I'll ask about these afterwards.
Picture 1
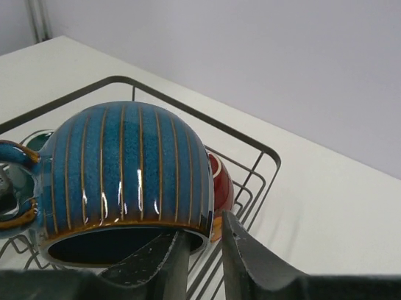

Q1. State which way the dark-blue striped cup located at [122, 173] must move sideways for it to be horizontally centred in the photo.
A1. right

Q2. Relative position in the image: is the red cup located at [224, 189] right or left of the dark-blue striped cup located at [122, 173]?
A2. right

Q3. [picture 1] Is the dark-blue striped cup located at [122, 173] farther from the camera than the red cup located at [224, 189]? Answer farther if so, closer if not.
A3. closer

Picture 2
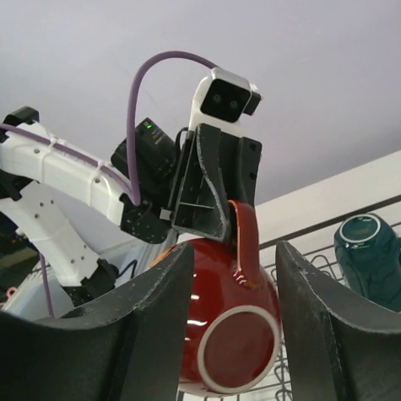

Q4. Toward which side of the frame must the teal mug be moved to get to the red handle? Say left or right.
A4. left

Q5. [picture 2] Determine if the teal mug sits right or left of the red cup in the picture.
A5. right

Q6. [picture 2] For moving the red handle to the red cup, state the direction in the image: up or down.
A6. down

